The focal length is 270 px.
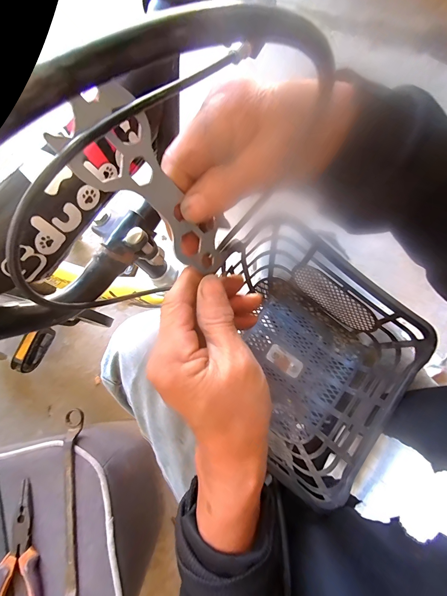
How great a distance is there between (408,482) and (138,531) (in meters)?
0.421

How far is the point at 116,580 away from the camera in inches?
14.39

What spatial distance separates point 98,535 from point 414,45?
2209 mm

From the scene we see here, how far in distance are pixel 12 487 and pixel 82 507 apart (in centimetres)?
10.5

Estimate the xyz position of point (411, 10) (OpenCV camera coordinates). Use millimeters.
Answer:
(897, -1374, 1311)

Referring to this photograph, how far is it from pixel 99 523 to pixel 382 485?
384 millimetres

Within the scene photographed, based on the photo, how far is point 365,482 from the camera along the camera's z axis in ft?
0.806

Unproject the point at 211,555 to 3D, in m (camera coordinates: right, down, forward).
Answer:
(-0.007, 0.159, 0.170)

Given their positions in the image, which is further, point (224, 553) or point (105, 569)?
point (105, 569)

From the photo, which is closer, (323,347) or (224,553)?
(224,553)

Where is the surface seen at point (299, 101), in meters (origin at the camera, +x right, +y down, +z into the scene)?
(0.040, -0.103, 0.144)

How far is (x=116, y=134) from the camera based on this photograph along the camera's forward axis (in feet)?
0.413

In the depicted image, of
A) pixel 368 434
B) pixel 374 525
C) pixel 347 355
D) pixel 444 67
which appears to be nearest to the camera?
pixel 374 525

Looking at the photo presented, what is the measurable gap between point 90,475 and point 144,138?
464 mm

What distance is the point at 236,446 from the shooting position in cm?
16.1

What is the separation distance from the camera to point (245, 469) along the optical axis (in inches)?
6.50

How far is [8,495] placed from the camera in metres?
0.389

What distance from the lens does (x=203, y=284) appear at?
6.76 inches

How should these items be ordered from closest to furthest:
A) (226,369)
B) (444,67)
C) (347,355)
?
(226,369), (347,355), (444,67)

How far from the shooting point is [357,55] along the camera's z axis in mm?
1267

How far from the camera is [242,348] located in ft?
0.538

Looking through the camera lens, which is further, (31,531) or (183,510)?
(31,531)

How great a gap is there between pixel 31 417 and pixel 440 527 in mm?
882
